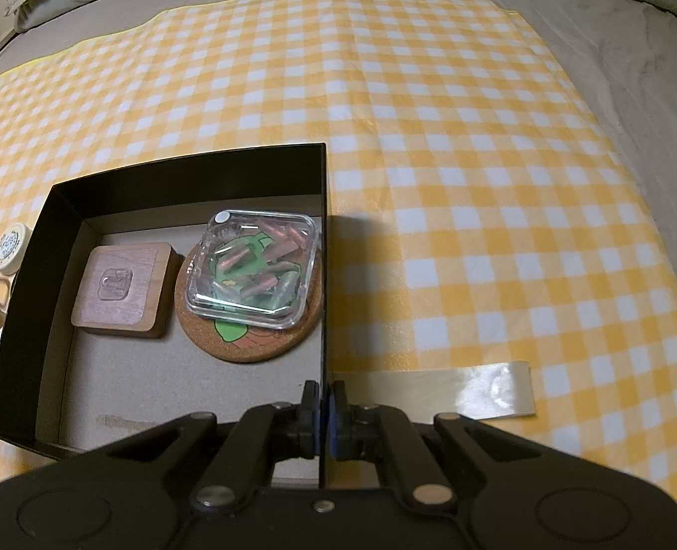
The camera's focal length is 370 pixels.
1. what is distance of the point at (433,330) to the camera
21.5 centimetres
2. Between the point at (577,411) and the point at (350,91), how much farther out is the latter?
13.0 centimetres
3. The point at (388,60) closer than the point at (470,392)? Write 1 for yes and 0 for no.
0
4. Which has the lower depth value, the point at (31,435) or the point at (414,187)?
The point at (31,435)
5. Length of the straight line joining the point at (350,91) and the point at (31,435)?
37.7 centimetres
